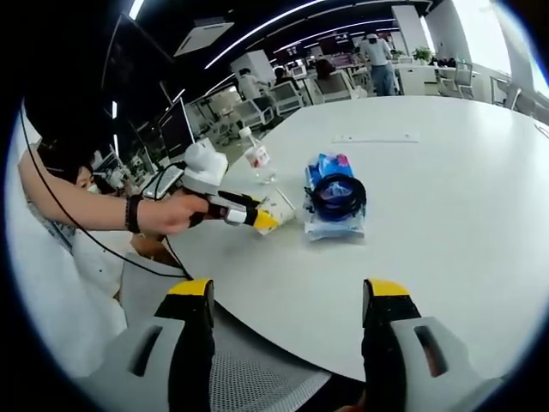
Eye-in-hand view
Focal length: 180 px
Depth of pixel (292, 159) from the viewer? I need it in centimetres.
60.1 cm.
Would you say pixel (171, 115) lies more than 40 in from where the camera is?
No.
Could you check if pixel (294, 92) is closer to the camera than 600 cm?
Yes.
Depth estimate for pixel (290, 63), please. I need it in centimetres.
297.9 cm.
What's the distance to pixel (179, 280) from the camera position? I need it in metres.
0.353 m.
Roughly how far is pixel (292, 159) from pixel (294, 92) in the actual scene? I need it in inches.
102.2 in.
